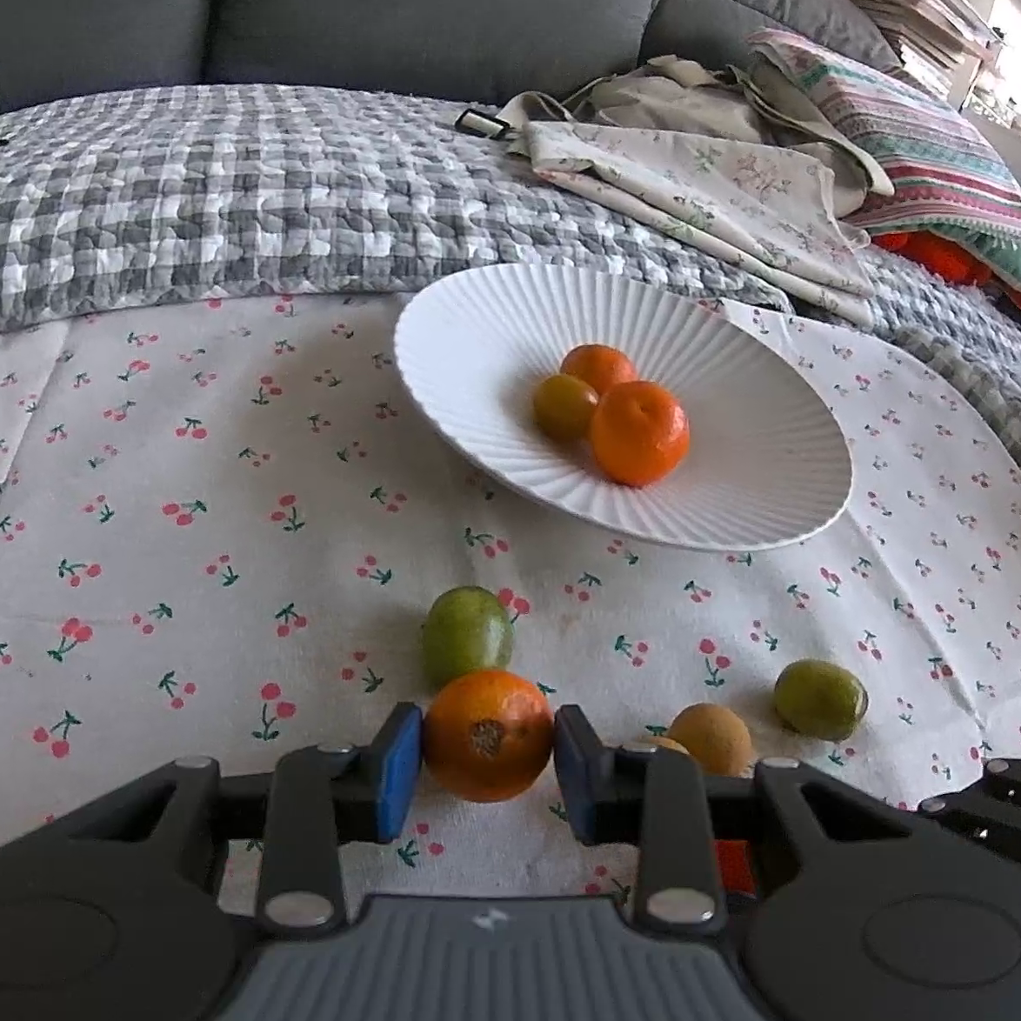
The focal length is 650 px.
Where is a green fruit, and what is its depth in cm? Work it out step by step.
Location: (467, 636)
Edges: (420, 647), (510, 618)
Size in the image = sqrt((510 - 420)**2 + (647 - 618)**2) = 95 px
True size ~ 2.8 cm
Distance from the camera = focal length * true size / size in the image = 650 * 2.8 / 95 = 19.2 cm
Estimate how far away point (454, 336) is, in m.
0.279
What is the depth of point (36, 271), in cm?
26.8
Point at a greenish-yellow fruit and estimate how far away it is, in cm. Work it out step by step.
Location: (564, 407)
Edges: (550, 441), (573, 375)
Size in the image = sqrt((573 - 550)**2 + (441 - 375)**2) = 70 px
True size ~ 3.0 cm
Distance from the camera = focal length * true size / size in the image = 650 * 3.0 / 70 = 27.9 cm
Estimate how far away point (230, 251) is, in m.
0.307
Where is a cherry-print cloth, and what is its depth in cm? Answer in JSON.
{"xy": [63, 521], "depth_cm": 20.9}
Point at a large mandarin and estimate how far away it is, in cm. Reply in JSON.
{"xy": [640, 433], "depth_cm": 24.3}
